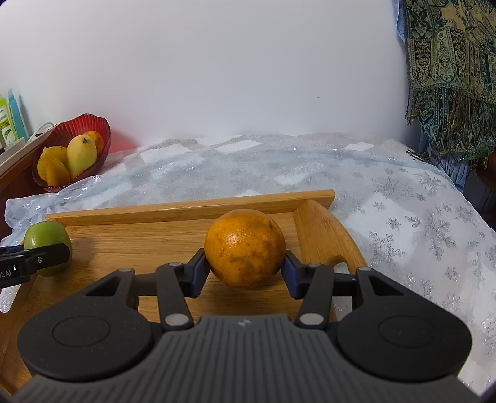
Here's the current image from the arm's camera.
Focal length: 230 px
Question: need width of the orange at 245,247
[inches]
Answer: Best guess: 1.8 in.

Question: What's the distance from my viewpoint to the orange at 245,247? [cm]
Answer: 11.8 cm.

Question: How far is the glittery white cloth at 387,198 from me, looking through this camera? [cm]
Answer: 24.6 cm or so.

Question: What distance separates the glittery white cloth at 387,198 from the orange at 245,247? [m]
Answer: I'd say 0.218 m.

